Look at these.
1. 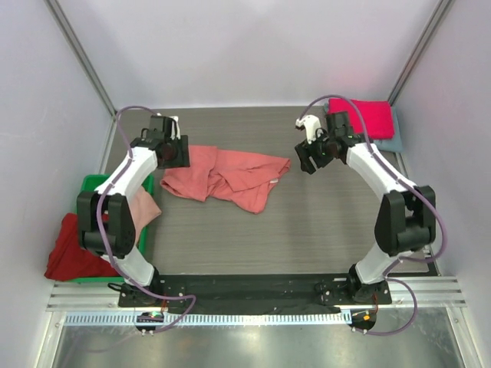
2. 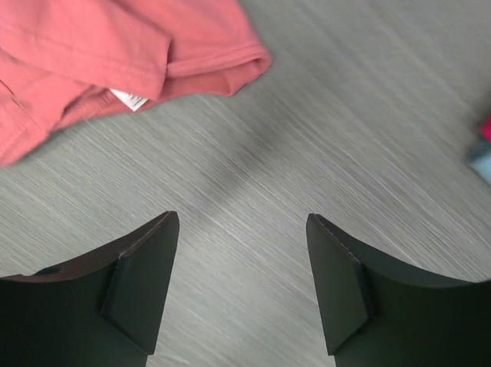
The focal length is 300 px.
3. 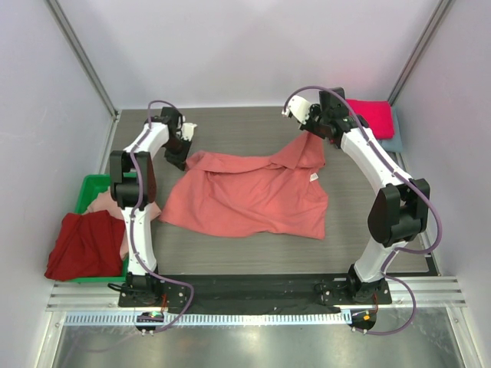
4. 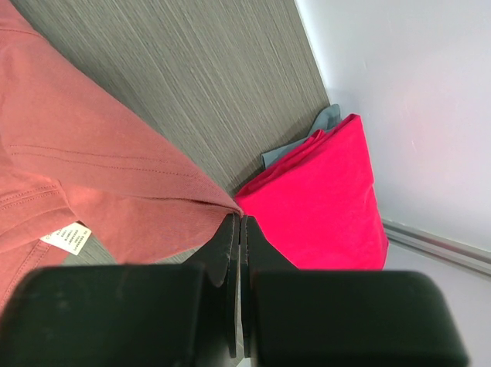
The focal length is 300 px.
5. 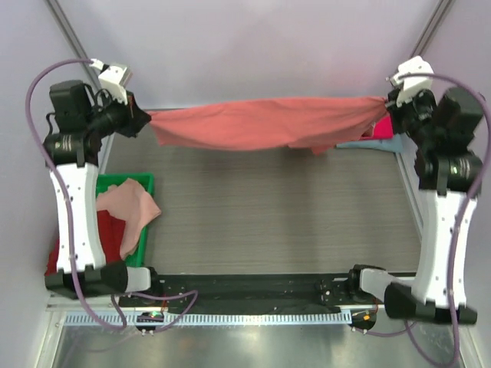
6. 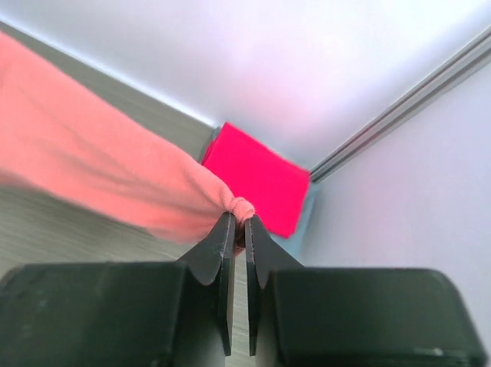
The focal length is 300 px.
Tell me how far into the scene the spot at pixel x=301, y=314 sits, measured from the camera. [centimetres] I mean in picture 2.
29.0 cm
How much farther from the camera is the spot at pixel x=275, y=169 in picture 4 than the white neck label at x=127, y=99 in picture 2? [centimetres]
14.1 cm
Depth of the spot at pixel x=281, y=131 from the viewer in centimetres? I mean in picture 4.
40.4 cm
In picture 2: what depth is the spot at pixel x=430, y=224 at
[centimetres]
27.5 cm
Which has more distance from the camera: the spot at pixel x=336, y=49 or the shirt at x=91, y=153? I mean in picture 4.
The spot at pixel x=336, y=49
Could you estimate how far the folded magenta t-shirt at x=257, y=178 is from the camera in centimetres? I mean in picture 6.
64.7 cm
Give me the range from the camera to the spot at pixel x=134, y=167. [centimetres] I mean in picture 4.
18.4 cm
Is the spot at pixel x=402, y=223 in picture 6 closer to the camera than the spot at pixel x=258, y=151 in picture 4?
No
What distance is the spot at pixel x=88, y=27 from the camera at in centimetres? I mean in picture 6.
60.5 cm
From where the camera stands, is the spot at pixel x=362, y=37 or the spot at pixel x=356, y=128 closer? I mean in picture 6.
The spot at pixel x=362, y=37
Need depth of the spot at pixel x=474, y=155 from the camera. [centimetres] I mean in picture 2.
26.0 cm
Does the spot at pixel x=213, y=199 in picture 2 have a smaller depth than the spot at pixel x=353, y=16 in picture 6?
Yes
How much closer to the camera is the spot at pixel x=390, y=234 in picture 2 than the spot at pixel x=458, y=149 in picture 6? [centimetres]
14.9 cm
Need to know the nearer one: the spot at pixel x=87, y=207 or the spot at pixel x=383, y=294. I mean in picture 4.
The spot at pixel x=383, y=294
